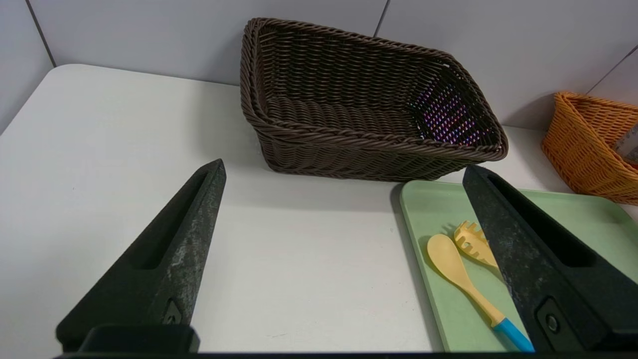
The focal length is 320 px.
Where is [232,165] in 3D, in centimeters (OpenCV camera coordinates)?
(-9.9, -1.8, 36.8)

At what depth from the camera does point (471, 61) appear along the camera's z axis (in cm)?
47.2

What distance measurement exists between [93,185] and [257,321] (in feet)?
0.682

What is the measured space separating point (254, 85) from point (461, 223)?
0.276 metres

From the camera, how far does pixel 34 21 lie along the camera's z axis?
372 millimetres

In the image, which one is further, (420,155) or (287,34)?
(287,34)

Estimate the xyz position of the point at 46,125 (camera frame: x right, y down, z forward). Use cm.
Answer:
(-29.4, -6.1, 34.3)

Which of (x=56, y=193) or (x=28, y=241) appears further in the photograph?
(x=56, y=193)

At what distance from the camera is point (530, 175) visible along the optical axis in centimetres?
50.3

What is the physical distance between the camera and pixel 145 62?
425 mm

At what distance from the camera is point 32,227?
0.273m

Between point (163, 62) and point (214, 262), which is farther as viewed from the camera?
point (163, 62)

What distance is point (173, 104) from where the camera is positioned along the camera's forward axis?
16.14 inches

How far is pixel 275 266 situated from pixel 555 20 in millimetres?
488

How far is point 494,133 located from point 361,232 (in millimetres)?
193

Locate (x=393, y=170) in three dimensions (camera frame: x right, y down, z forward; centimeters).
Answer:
(8.9, -1.4, 38.3)

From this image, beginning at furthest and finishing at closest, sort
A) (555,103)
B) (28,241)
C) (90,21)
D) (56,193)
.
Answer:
1. (555,103)
2. (90,21)
3. (56,193)
4. (28,241)

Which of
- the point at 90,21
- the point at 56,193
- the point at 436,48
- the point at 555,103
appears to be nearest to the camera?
the point at 56,193

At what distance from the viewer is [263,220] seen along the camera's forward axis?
333 mm

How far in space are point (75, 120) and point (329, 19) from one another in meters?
0.322

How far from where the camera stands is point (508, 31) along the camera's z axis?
1.440 feet

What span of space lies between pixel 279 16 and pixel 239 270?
306 millimetres

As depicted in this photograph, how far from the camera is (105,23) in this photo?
383 millimetres
